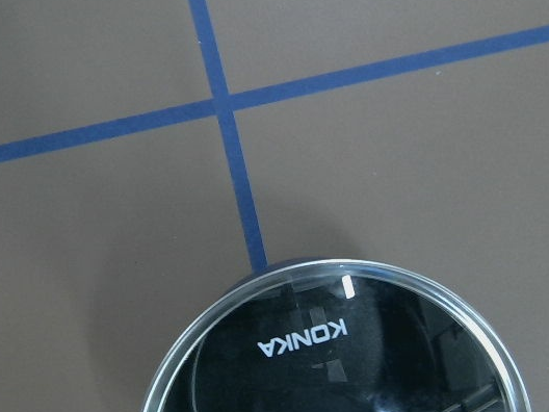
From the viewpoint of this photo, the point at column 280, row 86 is 294 mm away.
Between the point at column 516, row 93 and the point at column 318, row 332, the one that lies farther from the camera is the point at column 516, row 93.
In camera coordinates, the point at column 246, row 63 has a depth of 293 mm.
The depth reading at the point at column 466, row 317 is 213 mm.
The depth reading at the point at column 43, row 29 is 289 mm.
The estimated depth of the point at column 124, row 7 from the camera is 291 mm.
